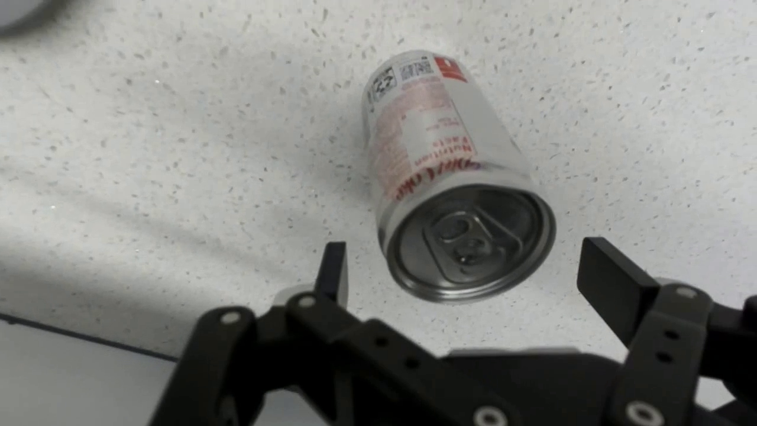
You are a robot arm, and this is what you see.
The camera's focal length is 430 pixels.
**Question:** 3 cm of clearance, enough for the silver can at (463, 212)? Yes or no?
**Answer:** No.

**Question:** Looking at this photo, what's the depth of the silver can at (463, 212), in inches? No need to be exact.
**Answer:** 5 in.

